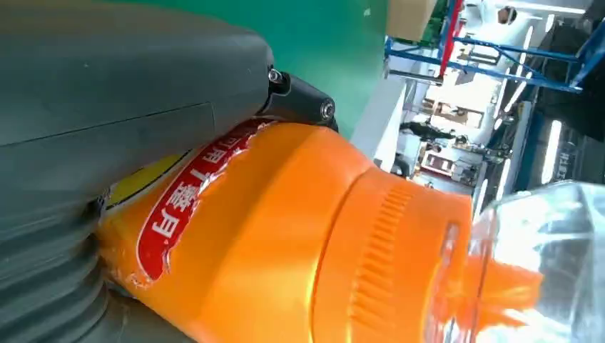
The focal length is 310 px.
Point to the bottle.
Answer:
[285, 236]

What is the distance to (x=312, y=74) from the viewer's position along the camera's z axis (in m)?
0.583
